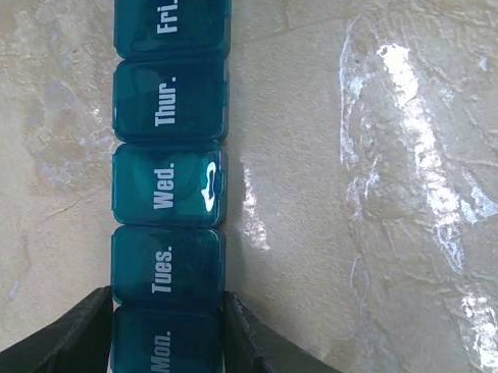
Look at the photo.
how far is the narrow teal-blue plastic pill organiser seen at <170, 38> away from the gripper tips
Give it in inches. 3.6
